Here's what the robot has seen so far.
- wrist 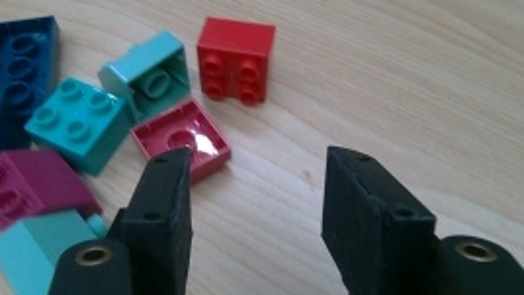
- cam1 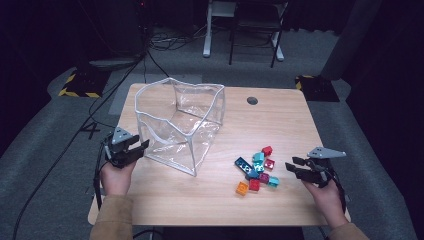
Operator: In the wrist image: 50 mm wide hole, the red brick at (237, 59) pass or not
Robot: yes
